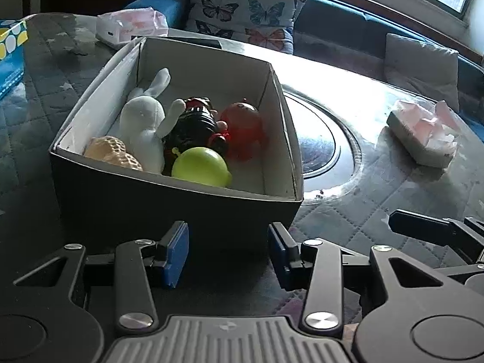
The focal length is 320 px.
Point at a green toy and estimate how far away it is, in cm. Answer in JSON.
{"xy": [201, 168], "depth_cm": 27.1}
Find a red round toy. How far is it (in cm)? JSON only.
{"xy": [244, 125], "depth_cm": 34.5}
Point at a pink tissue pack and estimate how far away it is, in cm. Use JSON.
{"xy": [423, 136], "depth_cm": 44.2}
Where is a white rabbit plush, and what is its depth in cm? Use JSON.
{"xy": [143, 125], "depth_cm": 30.1}
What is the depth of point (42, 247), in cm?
21.8
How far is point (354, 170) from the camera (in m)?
0.405
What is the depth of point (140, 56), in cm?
42.2
